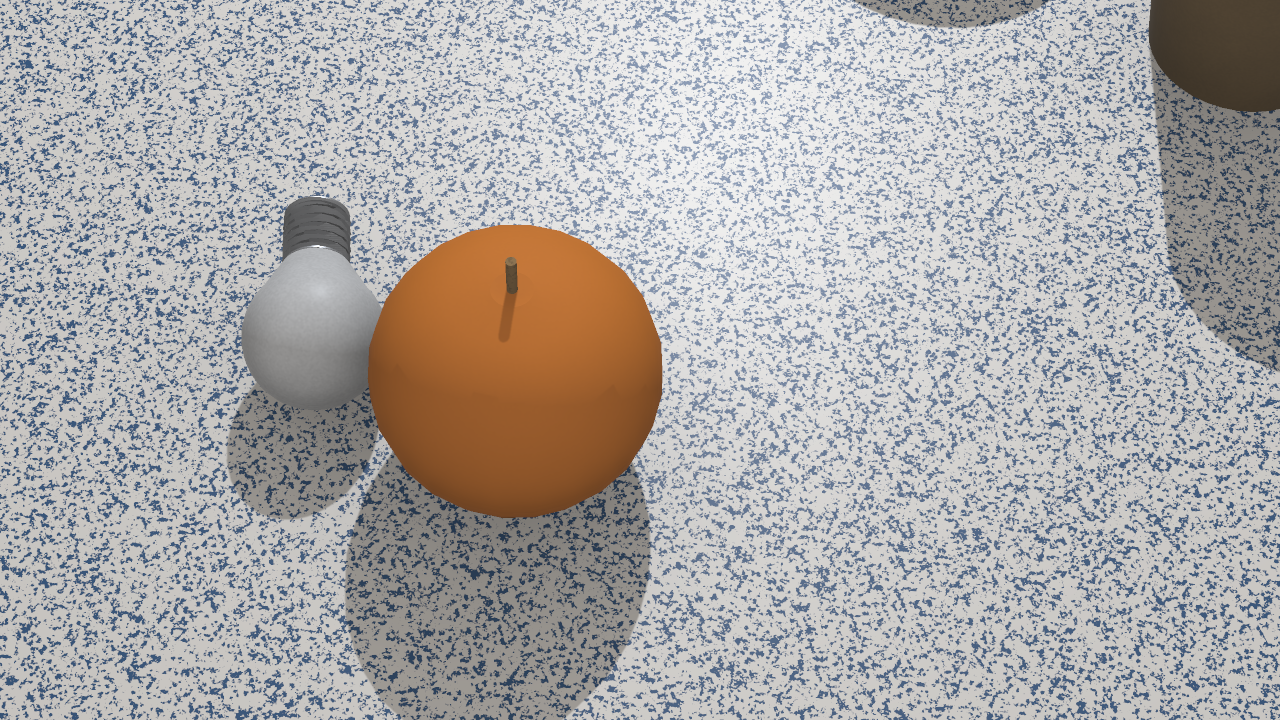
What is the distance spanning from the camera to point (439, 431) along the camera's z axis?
21.27 inches

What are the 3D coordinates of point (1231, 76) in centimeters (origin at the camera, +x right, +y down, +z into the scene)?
(15.7, -7.5, 64.7)

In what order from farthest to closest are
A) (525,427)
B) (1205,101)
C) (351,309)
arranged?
(1205,101)
(351,309)
(525,427)

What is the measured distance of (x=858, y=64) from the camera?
0.667 m

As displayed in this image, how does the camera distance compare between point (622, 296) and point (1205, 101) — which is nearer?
point (622, 296)

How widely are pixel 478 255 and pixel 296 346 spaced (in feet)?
0.176

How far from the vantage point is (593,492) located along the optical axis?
22.05 inches

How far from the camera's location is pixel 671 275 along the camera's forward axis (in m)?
0.624

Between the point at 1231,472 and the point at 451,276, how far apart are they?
0.644 ft

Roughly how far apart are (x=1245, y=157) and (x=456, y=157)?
21.0 centimetres

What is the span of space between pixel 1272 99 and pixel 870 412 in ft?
0.492

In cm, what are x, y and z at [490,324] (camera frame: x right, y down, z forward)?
(-3.3, -0.8, 53.7)

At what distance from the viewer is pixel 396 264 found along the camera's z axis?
62.5 centimetres

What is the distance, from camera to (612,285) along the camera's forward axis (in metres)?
0.552

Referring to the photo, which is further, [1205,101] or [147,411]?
[1205,101]

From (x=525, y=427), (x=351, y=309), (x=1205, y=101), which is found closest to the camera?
(x=525, y=427)

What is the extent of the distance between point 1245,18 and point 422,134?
216 millimetres

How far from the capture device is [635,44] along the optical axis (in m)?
0.670

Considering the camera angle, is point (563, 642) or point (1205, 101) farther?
point (1205, 101)

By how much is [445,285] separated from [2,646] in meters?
0.132

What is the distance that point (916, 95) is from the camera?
66.1 centimetres

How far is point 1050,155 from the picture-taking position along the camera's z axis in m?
0.649

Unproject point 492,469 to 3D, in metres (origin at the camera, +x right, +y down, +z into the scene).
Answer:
(-0.033, 0.024, 0.541)
